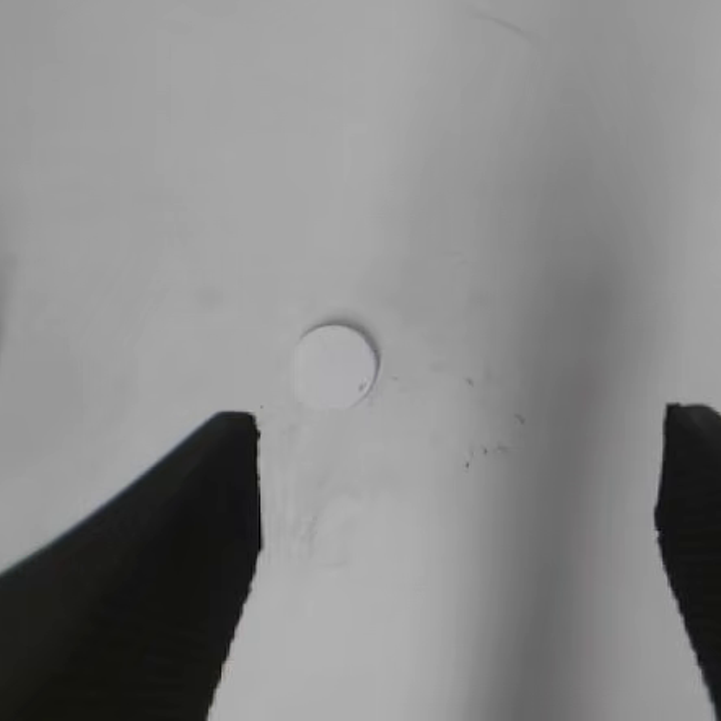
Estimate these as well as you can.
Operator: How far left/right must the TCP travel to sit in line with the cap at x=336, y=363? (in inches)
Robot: Probably 2.2 inches to the left.
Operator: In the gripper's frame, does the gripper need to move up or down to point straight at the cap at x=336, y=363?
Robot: Shift down.
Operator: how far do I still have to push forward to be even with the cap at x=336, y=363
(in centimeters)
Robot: 22.3 centimeters ahead.
